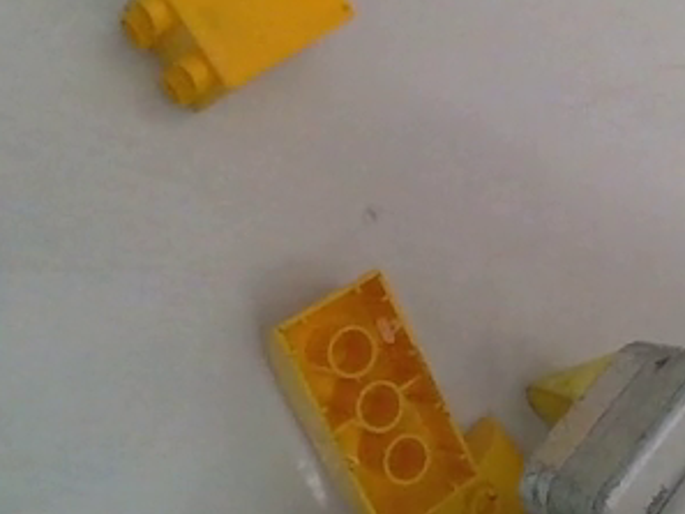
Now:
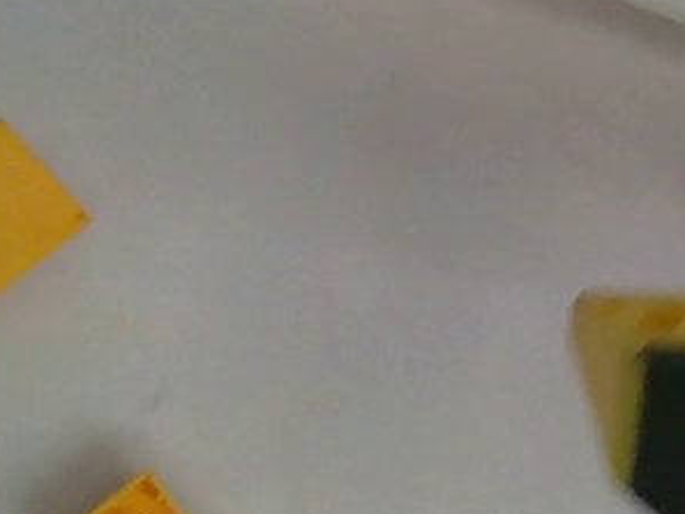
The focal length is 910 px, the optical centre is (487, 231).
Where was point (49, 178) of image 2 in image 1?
out of view
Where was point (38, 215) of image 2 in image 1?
[310, 0]
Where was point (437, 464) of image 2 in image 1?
[615, 331]
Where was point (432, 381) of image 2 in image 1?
[619, 250]
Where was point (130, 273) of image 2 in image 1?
[362, 89]
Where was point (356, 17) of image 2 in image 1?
out of view
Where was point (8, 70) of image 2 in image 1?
out of view
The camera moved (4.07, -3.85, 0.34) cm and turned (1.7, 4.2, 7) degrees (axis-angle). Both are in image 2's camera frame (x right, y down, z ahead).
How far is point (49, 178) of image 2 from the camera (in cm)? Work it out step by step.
In image 1: out of view, so can't triangulate
Estimated depth ≈ 21.2 cm
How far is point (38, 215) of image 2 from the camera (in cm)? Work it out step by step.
In image 1: (310, 0)
Lens distortion: small
With the camera's turn undone = (310, 0) rotated by (-1.7, -4.2, -7) degrees = (216, 52)
Disparity in x = 216 - 38 = 178 px
Pixels from centre = 216 - 487 = -271 px
Depth = (focal length × move right - pixels from centre × move ahead) / disparity = (910 × 4.07 - (-271) × 0.34) / 178 = (3703.7 - (-92.14)) / 178 = 3795.84 / 178 = 21.3 cm
